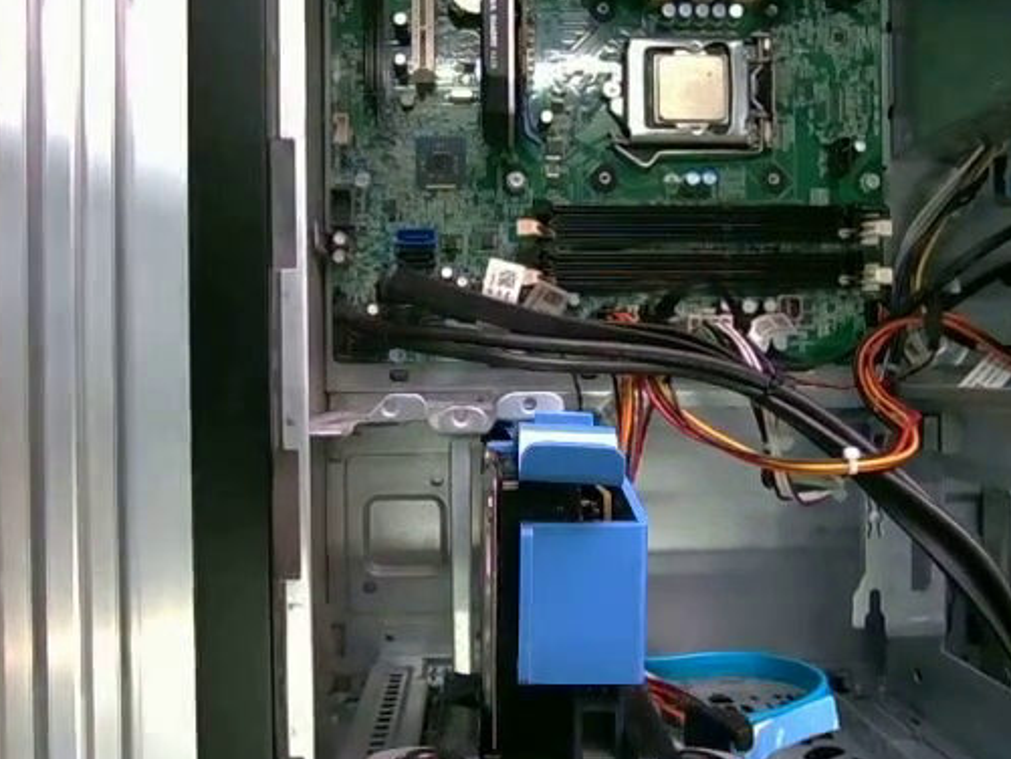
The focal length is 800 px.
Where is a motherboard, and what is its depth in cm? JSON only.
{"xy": [608, 99], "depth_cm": 34.7}
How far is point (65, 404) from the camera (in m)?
0.358
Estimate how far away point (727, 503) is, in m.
0.366
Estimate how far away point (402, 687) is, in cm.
32.5
